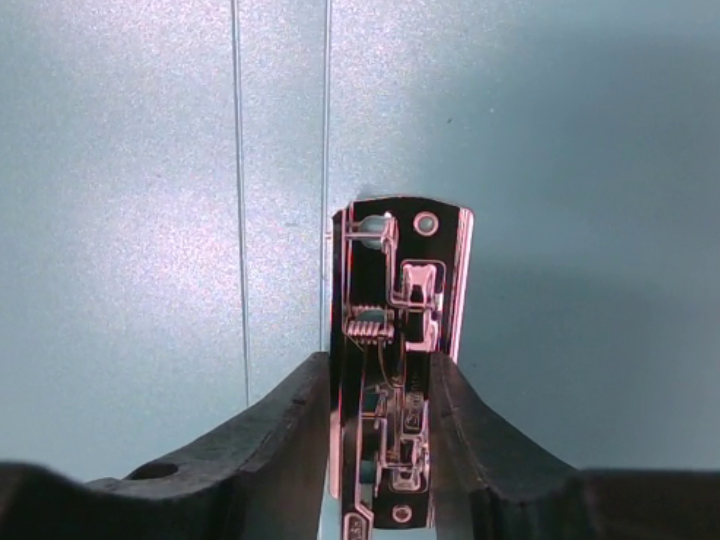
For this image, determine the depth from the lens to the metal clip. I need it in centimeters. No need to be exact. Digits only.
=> 14
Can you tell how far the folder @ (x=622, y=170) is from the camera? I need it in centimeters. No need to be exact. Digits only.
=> 13
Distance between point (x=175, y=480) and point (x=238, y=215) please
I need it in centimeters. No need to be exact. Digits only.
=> 9
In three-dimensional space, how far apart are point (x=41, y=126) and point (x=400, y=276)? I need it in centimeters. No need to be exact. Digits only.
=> 10
